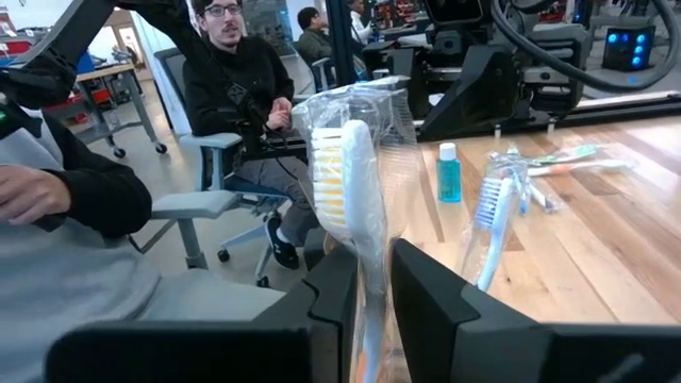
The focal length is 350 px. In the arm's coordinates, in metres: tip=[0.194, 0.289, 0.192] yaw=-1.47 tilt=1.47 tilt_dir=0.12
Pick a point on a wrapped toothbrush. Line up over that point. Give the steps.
Wrapped toothbrush: at (351, 202)
Spot straight below the gripper: (374, 252)
Error right in the image ≈ -0.003 m
Error up in the image ≈ -0.012 m (measured parallel to the ground, though from here the point appears above the landing spot)
Image right, in the arm's axes = (cos(yaw), sin(yaw)) = (cos(-1.47), sin(-1.47)) = (0.101, -0.995)
Image up, in the arm's axes = (-sin(yaw), cos(yaw)) = (0.995, 0.101)
Move = error right × image right + error up × image up = -0.003 × (0.101, -0.995) + (-0.012) × (0.995, 0.101) = (-0.012, 0.002) m
Goal = tip + move = (0.194, 0.289) + (-0.012, 0.002) = (0.182, 0.291) m
Length of the move = √((-0.012)² + 0.002²) = 0.012 m
Already lined up (within 0.02 m)? 0.012 < 0.02, so yes
